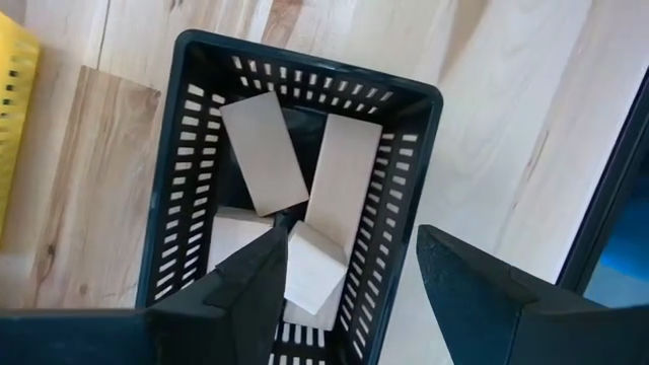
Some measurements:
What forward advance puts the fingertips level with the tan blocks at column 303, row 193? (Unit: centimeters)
Approx. 7.0 cm
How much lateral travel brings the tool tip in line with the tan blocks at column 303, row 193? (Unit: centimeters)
Left: 2.3 cm
